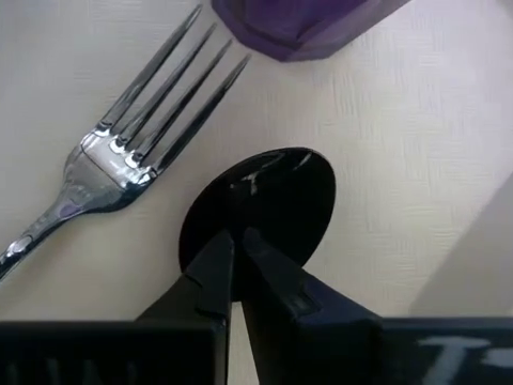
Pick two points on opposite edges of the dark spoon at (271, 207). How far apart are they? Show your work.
Real size ≈ 4.7 cm
Edges: (189, 210), (333, 205)
Apparent size = sqrt((333 - 189)^2 + (210 - 205)^2) = 144 px
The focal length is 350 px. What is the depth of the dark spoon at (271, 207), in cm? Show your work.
Depth = focal length * real size / apparent size = 350 * 4.7 / 144 = 11.4 cm
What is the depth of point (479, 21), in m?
0.132
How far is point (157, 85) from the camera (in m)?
0.114
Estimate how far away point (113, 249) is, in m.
0.107
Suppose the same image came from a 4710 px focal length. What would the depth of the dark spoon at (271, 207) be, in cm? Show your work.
Depth = focal length * real size / apparent size = 4710 * 4.7 / 144 = 153.7 cm
